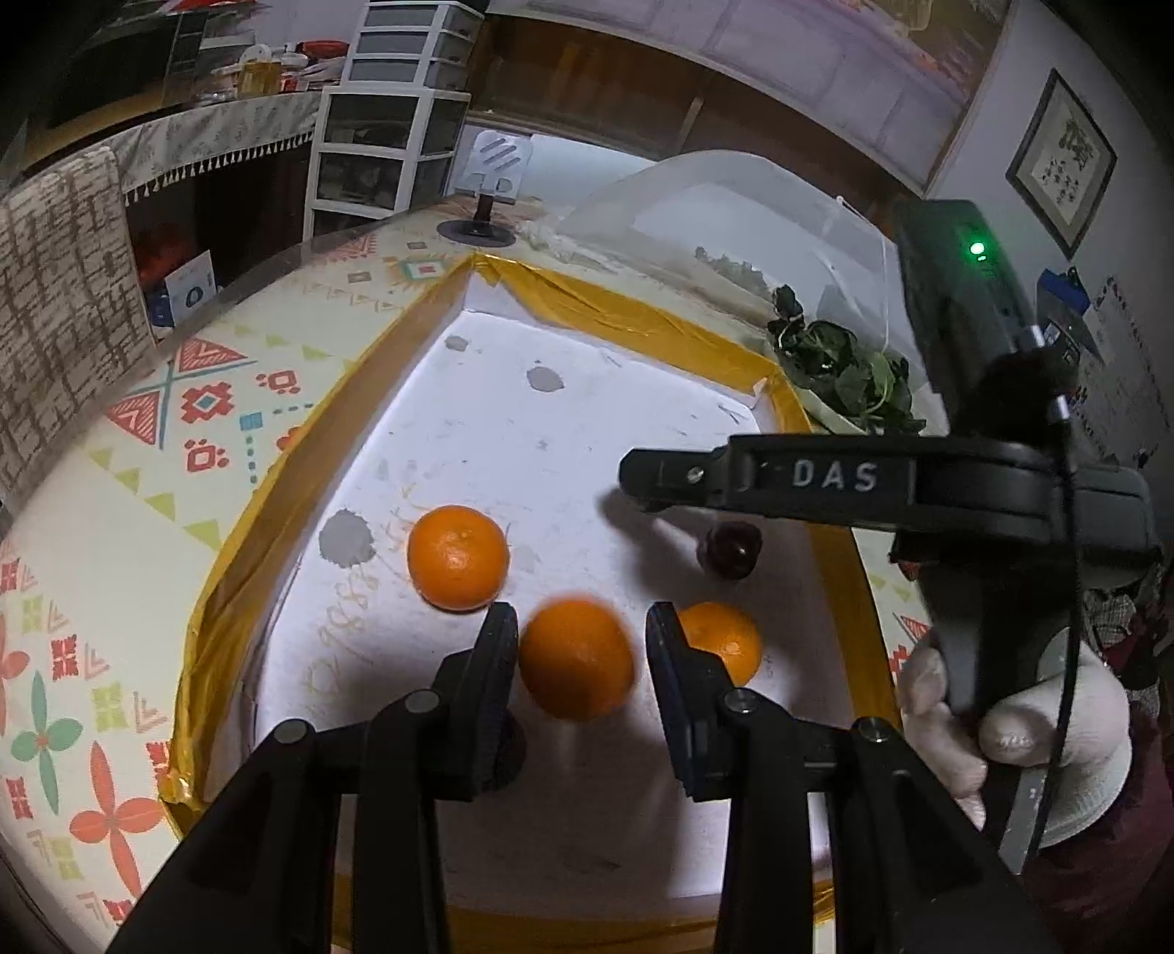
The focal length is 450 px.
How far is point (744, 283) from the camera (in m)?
0.523
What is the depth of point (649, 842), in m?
0.116
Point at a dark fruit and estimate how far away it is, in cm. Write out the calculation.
Location: (731, 551)
Opposite edges: (700, 539), (758, 558)
Size in the image = √((758 − 700)² + (558 − 539)²) = 61 px
Real size ≈ 2.8 cm
Distance from the camera = focal length × real size / size in the image = 450 × 2.8 / 61 = 20.7 cm
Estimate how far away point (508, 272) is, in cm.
26.5
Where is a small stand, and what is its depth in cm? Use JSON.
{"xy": [492, 184], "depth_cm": 34.6}
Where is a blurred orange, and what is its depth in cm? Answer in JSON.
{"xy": [577, 657], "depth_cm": 10.5}
